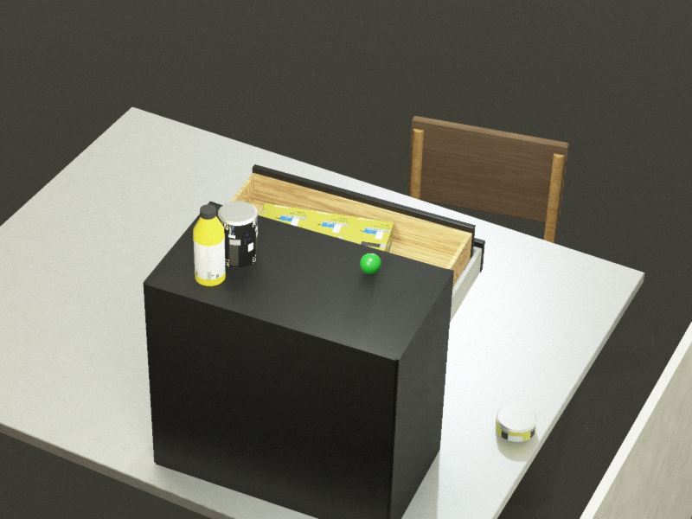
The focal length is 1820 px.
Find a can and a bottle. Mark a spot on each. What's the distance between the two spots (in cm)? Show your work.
Can: pixel (240, 233), depth ≈ 337.4 cm
Bottle: pixel (208, 247), depth ≈ 333.2 cm
Difference in the image plane ≈ 6.0 cm
Depth difference = 337.4 - 333.2 = 4.2 cm
Straight-line distance = √(difference in the image plane² + depth difference²) = √(6.0² + 4.2²) = 7.3 cm
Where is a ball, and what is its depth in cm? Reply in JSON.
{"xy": [370, 264], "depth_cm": 339.9}
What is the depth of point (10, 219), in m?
4.30
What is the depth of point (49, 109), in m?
6.33
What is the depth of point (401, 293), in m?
3.38
